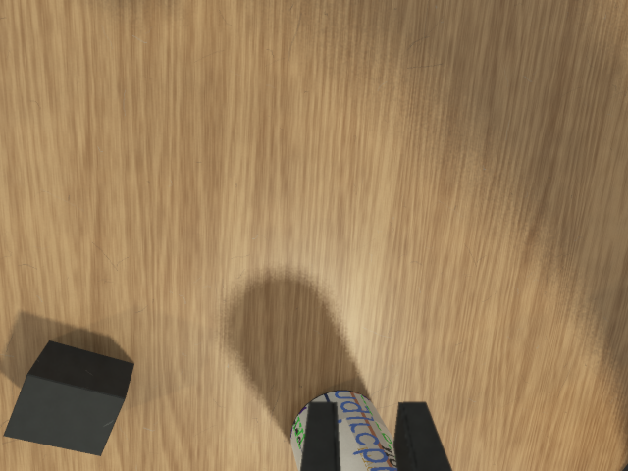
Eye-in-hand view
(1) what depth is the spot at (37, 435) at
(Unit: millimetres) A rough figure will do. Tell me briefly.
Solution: I'd say 200 mm.
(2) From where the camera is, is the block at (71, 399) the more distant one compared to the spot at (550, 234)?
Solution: no
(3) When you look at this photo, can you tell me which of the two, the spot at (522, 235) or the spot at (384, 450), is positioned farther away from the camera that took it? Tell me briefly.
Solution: My answer is the spot at (522, 235).
